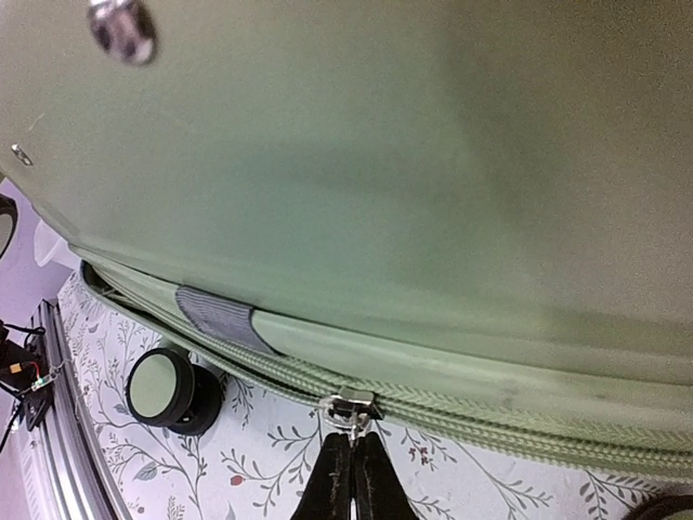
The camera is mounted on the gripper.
Which is the far one, the spot at pixel (42, 288) or the spot at pixel (192, 389)?

The spot at pixel (42, 288)

Which is the far one, the spot at pixel (289, 468) or the spot at pixel (306, 496)?

The spot at pixel (289, 468)

Which is the far one, the spot at pixel (29, 231) or the spot at pixel (539, 484)?

The spot at pixel (29, 231)

How far is the spot at pixel (51, 352) from where the picture was taken?

16.4 in

need distance the spot at pixel (539, 484) to the spot at pixel (289, 468)

5.5 in

How far apart are the spot at pixel (29, 231) and the spot at pixel (51, 352) in real space, point to point?

9.9 in

Distance, the spot at pixel (42, 288) to the spot at pixel (306, 496)?

29.8 in

